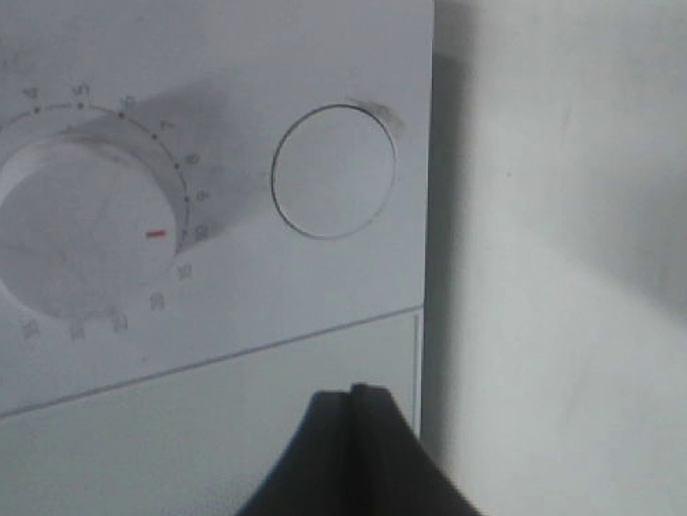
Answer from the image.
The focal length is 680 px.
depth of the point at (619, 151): 14.4 centimetres
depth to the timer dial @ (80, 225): 13.9 centimetres
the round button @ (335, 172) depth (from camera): 17.5 centimetres
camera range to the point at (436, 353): 23.7 centimetres
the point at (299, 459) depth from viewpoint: 9.1 centimetres
